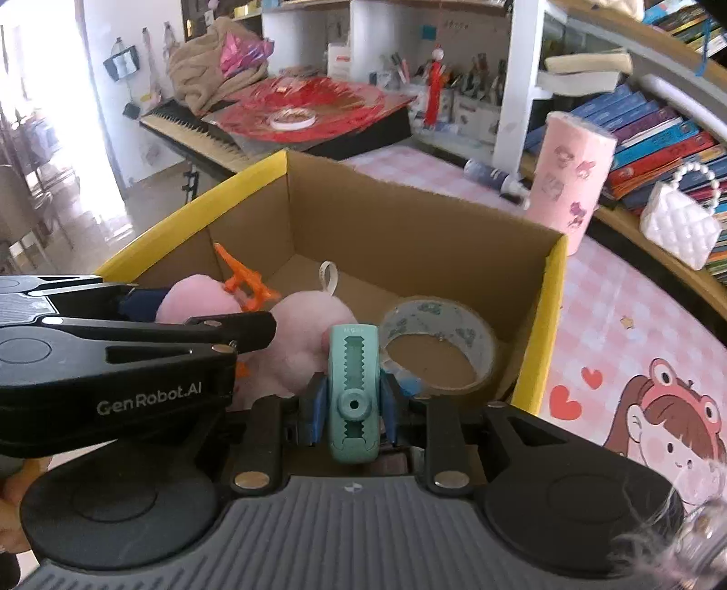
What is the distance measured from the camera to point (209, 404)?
0.091 metres

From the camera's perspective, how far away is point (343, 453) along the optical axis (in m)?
0.119

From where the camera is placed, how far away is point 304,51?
2.904 feet

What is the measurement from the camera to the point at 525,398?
12.1cm

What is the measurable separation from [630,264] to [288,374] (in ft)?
1.586

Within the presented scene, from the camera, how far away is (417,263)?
0.895 ft

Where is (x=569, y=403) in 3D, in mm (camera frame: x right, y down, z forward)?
(181, 86, 231)

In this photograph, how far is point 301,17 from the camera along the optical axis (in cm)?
78.6

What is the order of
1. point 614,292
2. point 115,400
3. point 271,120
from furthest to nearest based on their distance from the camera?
1. point 271,120
2. point 614,292
3. point 115,400

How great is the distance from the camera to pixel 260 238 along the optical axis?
29.5 centimetres

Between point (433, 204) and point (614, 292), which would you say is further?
point (614, 292)

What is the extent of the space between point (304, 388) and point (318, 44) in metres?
1.160

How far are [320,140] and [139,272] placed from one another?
379mm

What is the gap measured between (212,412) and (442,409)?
0.064 m

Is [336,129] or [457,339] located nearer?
[457,339]

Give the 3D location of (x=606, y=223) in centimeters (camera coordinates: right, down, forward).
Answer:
(37.4, -11.5, 38.6)

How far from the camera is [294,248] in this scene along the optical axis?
13.79 inches

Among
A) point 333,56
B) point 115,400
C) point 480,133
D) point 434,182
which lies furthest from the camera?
point 333,56

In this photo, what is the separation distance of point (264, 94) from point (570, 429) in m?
0.816

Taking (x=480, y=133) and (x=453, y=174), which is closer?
(x=453, y=174)

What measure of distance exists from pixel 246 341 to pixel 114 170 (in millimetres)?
2602

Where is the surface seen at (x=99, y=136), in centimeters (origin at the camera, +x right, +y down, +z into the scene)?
(-181.4, -118.4, 170.5)

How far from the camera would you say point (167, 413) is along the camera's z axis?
7.7 centimetres
